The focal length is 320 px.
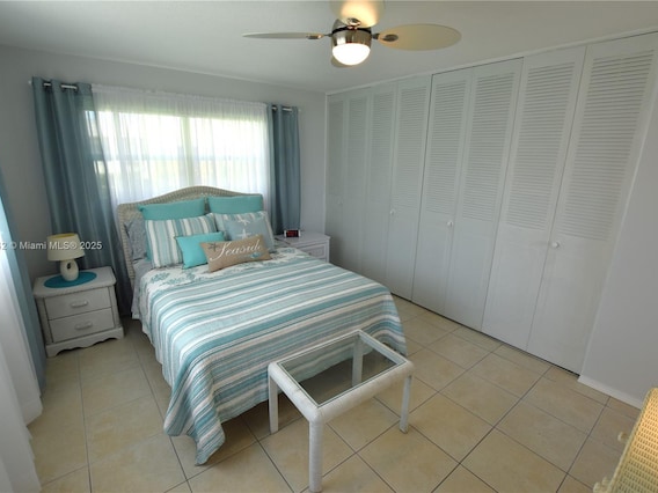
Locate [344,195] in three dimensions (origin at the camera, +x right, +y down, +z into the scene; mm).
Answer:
(181, -616, 3833)

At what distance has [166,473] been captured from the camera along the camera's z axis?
1.50 meters

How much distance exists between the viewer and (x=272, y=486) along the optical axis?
1463mm

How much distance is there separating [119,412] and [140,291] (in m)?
0.84

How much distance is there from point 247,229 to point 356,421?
1697 mm

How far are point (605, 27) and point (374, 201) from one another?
6.96 ft

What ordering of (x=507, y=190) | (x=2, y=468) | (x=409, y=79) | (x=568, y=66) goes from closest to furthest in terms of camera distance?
(x=2, y=468) → (x=568, y=66) → (x=507, y=190) → (x=409, y=79)

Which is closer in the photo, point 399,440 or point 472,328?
point 399,440

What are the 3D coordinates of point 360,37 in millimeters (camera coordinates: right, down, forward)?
(135, -896, 1376)

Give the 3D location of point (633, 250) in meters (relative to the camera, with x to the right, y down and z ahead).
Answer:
(1.78, 0.02, 1.91)

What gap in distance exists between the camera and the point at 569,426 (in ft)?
6.11

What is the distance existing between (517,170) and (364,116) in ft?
5.44

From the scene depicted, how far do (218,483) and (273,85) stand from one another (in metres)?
3.33

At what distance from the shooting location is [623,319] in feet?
6.54

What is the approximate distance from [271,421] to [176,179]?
2.25m

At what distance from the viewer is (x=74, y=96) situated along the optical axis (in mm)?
2363

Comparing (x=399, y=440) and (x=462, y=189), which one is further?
(x=462, y=189)

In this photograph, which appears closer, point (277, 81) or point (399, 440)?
point (399, 440)

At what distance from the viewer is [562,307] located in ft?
7.51

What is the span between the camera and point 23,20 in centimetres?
175

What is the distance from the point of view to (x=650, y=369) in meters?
1.94

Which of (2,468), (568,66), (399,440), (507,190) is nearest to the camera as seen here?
(2,468)

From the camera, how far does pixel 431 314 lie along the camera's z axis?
312 centimetres
